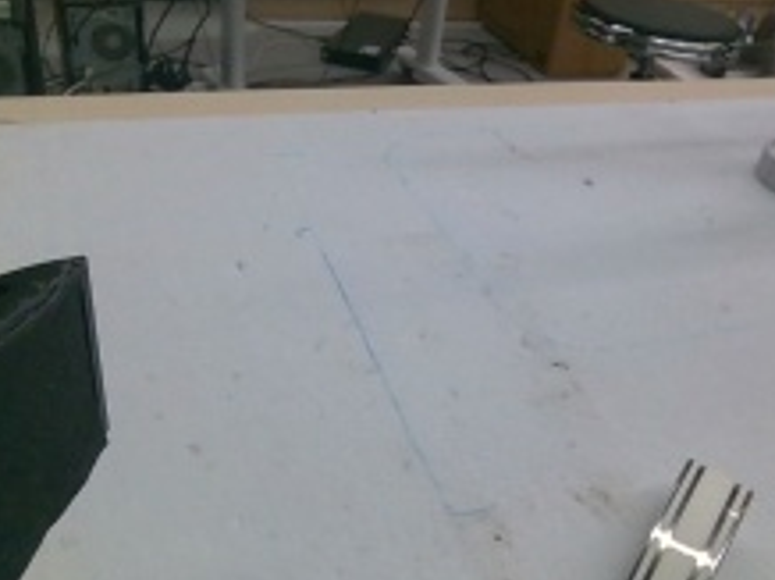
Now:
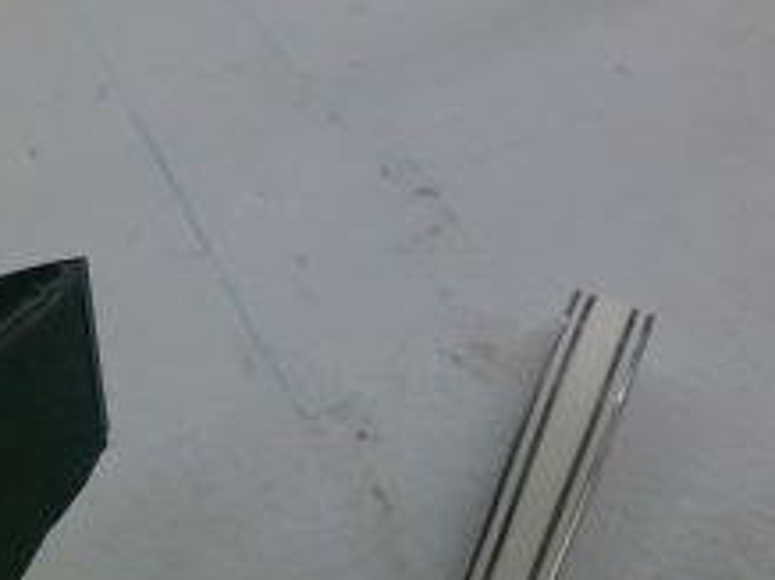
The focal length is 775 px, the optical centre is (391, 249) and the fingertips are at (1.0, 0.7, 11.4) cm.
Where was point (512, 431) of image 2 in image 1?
[625, 564]
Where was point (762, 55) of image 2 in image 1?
out of view
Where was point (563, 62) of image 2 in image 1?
[677, 290]
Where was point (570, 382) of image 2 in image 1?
[681, 531]
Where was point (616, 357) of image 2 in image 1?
[720, 519]
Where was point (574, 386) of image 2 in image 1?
[684, 534]
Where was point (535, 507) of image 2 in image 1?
out of view
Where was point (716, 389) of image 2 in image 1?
out of view
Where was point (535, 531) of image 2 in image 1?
out of view
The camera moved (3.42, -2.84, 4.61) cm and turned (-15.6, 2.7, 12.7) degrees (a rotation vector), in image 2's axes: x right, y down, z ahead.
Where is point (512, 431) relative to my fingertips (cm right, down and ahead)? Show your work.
In image 1: (625, 564)
Lens distortion: small
With the camera's turn undone = (625, 564) rotated by (15.6, -2.7, -12.7) degrees = (610, 287)
Shift in y = 287 − 431 = -144 px
Pixels from centre = 287 − 249 = 38 px
Depth = (focal length × move down − pixels from centre × move ahead) / shift = (775 × (-2.84) − 38 × 4.61) / (-144) = (-2201 − 175.18) / (-144) = -2376.18 / (-144) = 16.5 cm
Right of the camera = (x − centre x) × depth / focal length = (512 − 391) × 16.5 / 775 = 2.6 cm
Down from the camera = (y − centre y) × depth / focal length = (431 − 249) × 16.5 / 775 = 3.9 cm
Offset = (right, down, depth) − fingertips = (2.6, 3.9, 16.5) − (1.0, 0.7, 11.4) = (1.6, 3.2, 5.1) cm
Is that point where the fingertips would close? no
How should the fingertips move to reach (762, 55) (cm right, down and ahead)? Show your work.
In image 1: out of view, so can't triangulate
Depth by eye ≈ 25.6 cm
Right of the camera ≈ 12.4 cm
Down from the camera ≈ -6.5 cm
Offset = (right, down, depth) − fingertips = (12.4, -6.5, 25.6) − (1.0, 0.7, 11.4) = (11.4, -7.2, 14.2) cm
Is that point where the fingertips would close? no
